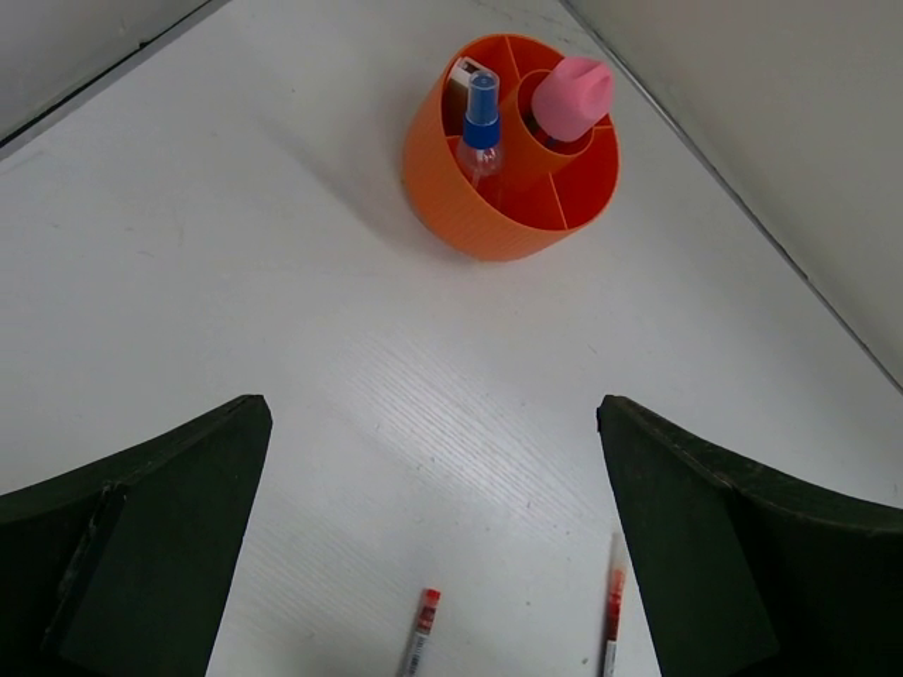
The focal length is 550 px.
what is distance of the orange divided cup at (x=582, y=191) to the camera Close to 421 mm.
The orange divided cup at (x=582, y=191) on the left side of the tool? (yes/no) No.
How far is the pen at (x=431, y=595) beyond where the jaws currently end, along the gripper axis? Approx. 26 mm.
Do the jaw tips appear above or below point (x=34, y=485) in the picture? In the picture, the jaw tips are above point (x=34, y=485).
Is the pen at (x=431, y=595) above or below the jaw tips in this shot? The pen at (x=431, y=595) appears below the jaw tips in the shot.
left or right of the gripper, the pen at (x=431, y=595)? The answer is left.
